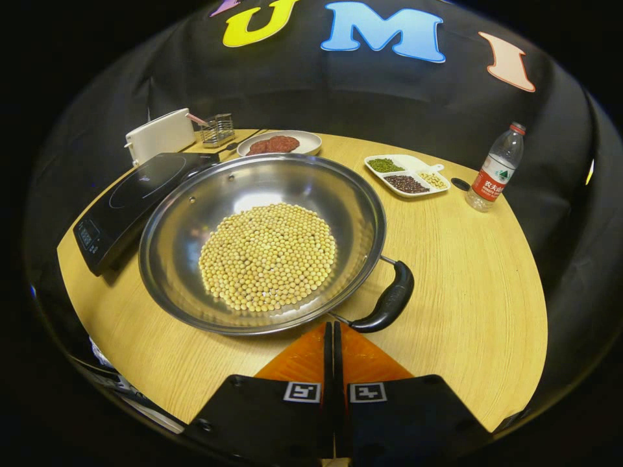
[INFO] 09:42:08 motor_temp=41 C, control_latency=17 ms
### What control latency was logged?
17 ms

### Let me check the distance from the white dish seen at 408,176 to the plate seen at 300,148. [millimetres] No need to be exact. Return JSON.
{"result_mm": 280}

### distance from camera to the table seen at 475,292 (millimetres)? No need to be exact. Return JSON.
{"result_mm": 200}

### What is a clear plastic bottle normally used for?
Holding drinks such as water.

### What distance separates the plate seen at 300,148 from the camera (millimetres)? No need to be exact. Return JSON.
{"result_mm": 498}

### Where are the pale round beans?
They are in the large metal pan.

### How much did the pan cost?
Can't tell from the photo.

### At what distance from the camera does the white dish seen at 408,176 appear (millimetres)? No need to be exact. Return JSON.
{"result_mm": 389}

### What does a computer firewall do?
Filters network traffic to block unwanted connections.

